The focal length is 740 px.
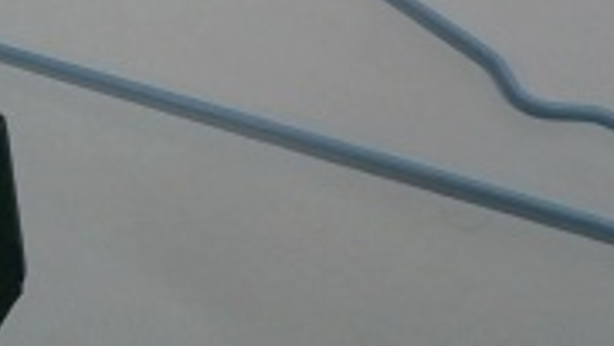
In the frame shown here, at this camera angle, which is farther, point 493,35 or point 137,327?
point 493,35

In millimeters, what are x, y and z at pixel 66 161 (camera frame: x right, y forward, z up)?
(-80, 245, 4)

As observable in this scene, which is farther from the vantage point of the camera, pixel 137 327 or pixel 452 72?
pixel 452 72

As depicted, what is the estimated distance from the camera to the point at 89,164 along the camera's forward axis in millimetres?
243

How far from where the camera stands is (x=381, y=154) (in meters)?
0.233

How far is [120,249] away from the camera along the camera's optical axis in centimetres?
22.7

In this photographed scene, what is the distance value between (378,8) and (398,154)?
0.204 ft

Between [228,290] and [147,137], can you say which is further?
[147,137]

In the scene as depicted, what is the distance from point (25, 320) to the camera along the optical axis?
0.218 metres

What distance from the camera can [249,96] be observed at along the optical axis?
0.822 feet

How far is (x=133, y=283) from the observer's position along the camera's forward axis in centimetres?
22.1

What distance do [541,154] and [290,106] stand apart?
0.082 m

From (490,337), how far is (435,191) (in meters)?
0.046

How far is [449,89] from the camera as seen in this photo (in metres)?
0.243

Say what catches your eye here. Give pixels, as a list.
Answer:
- hanger (269, 22)

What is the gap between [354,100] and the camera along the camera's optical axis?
245mm

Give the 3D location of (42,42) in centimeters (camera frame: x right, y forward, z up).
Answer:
(-9.9, 27.2, 4.9)

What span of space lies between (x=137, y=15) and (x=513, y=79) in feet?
0.456
